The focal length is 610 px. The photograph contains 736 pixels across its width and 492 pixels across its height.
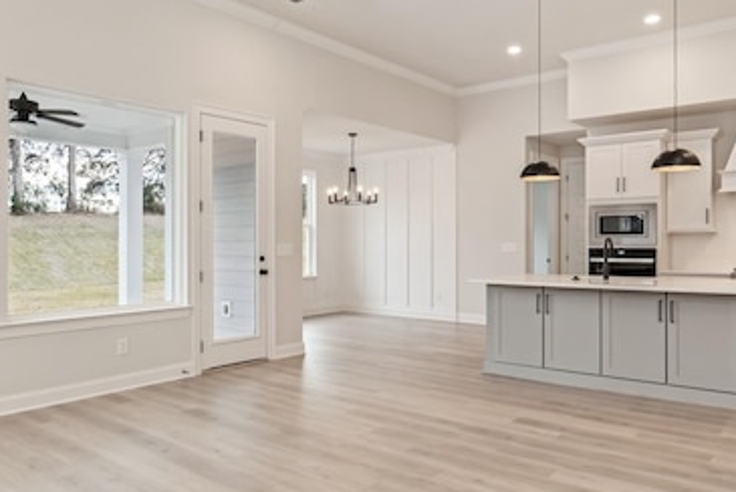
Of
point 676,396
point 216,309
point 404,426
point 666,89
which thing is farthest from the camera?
point 666,89

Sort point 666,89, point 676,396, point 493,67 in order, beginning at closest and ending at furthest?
point 676,396, point 666,89, point 493,67

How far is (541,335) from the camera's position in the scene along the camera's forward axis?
568 cm

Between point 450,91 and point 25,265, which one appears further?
point 450,91

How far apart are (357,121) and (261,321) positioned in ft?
9.77

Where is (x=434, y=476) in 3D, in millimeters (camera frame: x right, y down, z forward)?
(349, 1249, 3313)

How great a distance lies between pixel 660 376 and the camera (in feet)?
16.7

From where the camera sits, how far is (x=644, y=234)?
7.66 metres

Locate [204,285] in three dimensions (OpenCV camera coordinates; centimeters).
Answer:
(-159, 38, 576)

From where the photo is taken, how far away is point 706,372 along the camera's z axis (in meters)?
4.93

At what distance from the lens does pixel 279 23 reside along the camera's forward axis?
254 inches

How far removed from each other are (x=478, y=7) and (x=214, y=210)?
3397mm

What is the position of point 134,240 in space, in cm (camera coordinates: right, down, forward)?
(-216, -5, 543)

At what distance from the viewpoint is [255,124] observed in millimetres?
6269

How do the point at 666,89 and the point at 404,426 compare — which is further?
the point at 666,89

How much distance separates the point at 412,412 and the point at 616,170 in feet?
15.6

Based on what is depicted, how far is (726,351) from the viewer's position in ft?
15.9

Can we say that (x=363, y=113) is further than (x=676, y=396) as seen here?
Yes

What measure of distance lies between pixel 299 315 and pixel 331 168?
178 inches

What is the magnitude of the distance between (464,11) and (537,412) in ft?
13.5

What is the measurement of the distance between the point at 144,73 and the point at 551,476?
14.6ft

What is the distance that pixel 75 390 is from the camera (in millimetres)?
4700

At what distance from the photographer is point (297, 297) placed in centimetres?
679
